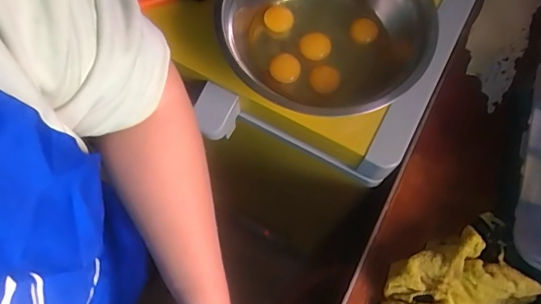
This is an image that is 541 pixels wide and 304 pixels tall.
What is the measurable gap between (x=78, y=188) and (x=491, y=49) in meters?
0.580

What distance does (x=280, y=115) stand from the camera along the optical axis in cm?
56.7

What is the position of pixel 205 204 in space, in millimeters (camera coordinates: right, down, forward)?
(-54, 43, 395)

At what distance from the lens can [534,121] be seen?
54.8 cm

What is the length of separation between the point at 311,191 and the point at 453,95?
35.4 cm

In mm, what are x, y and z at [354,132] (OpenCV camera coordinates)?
(94, -22, 535)

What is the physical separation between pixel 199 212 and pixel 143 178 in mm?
53

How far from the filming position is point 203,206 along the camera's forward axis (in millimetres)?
392

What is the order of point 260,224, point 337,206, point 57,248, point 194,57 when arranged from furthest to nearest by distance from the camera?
point 260,224 → point 337,206 → point 194,57 → point 57,248

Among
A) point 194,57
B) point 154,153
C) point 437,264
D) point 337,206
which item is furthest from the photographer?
point 337,206

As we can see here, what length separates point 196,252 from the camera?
1.279 feet

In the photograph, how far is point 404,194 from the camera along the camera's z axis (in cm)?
59.5

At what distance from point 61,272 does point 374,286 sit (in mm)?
381

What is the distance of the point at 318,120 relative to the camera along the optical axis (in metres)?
0.544

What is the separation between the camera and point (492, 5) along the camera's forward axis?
26.34 inches

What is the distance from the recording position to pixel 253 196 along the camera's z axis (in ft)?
3.352

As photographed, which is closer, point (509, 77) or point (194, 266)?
point (194, 266)

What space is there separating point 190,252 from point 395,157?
265 millimetres

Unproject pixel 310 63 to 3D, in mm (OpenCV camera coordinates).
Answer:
(48, -106, 569)

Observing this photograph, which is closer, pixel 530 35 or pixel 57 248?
pixel 57 248

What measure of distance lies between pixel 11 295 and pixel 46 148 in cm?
7.2

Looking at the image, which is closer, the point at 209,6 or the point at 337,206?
the point at 209,6

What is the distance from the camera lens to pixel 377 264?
0.558 meters
